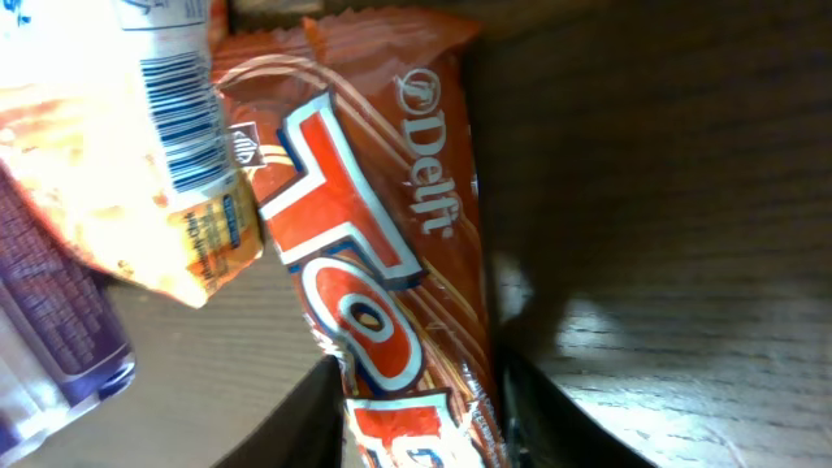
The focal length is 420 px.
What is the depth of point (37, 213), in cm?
9.9
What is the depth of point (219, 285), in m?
0.10
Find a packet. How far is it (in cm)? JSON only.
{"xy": [68, 364], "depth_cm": 10.5}
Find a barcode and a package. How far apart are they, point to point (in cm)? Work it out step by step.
Barcode: at (180, 95), depth ≈ 8.0 cm
Package: at (117, 161), depth ≈ 8.1 cm
Offset in the image plane ≈ 1.8 cm
Depth offset = 8.1 - 8.0 = 0.1 cm
Distance = √(offset in the image plane² + depth offset²) = √(1.8² + 0.1²) = 1.8 cm
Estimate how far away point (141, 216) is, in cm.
8.8
